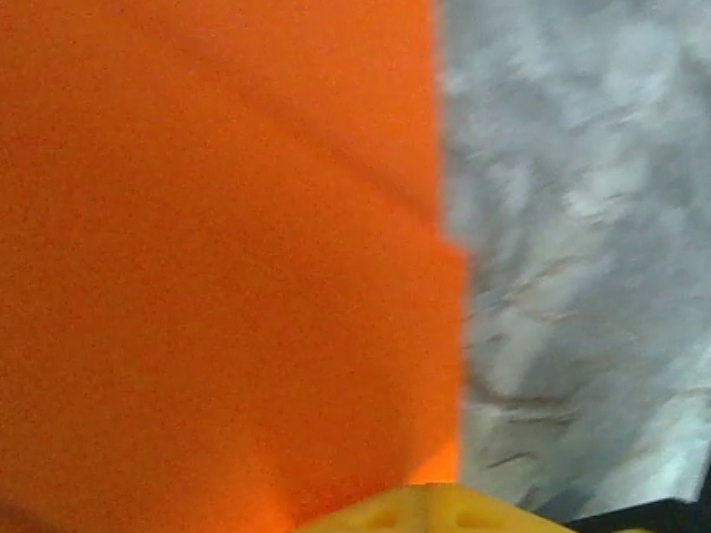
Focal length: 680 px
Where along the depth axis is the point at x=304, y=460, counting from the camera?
Depth: 3.5 inches.
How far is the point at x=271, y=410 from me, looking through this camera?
I'd estimate 3.2 inches.
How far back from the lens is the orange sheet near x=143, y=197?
2.5 inches from the camera.
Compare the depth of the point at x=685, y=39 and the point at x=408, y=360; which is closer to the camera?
The point at x=408, y=360, it seems.
